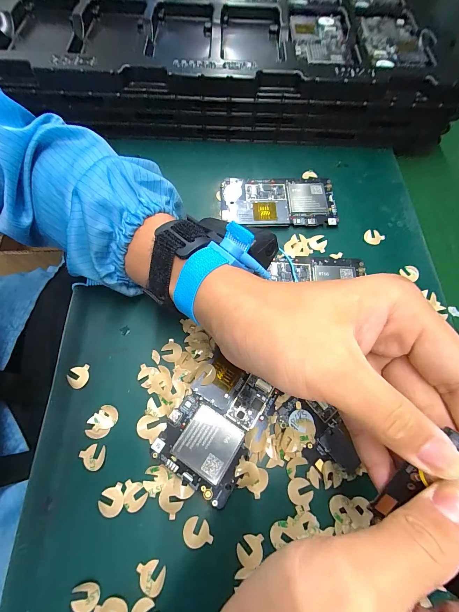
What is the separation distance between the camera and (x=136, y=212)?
0.20 m

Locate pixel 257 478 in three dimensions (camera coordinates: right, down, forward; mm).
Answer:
(20, 127, 201)

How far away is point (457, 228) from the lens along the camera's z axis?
17.00 inches

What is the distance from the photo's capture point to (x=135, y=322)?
0.817 ft

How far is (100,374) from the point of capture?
0.755 feet

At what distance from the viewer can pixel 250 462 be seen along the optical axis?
202mm

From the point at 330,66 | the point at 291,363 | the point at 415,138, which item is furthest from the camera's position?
the point at 415,138

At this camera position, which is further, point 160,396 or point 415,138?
point 415,138

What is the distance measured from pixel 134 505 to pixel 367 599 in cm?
16.2

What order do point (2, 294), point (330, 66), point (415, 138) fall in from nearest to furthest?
point (330, 66)
point (415, 138)
point (2, 294)

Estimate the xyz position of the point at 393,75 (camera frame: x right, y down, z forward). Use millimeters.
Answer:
(174, -244, 291)

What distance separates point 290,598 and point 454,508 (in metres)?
0.07

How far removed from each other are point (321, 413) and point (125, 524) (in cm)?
16.2

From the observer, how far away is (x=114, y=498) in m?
0.20

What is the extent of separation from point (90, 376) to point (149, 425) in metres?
0.07

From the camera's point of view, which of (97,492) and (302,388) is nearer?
(302,388)

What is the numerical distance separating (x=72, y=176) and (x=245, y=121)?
0.22 meters

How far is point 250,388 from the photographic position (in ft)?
0.74

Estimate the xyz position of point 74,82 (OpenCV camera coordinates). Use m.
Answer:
(-0.166, -0.240, 0.293)

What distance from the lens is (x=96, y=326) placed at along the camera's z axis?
0.812ft

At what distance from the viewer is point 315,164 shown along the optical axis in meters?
0.33

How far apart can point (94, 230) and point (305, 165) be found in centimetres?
26.0

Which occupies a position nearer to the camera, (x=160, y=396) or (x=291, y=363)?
(x=291, y=363)
